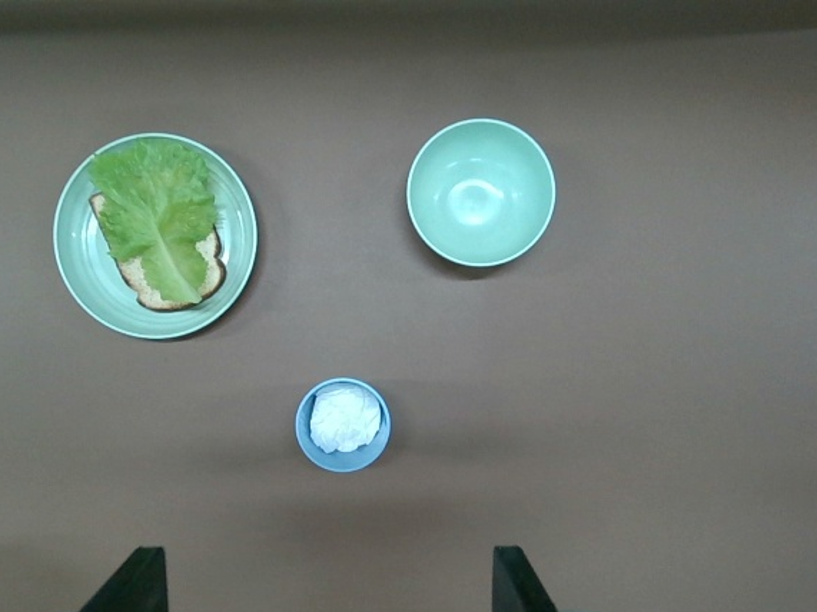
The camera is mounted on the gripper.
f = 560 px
Operator: Say the move that gets the fingers lined up with the lettuce leaf. Give it in cm. Just the number. Positive means left and down.
Robot: 18.6, -15.9
Operator: how far forward along the gripper's pointing direction is the lettuce leaf relative to the finger tips
Give it in cm. Just the number.
Robot: 37.7
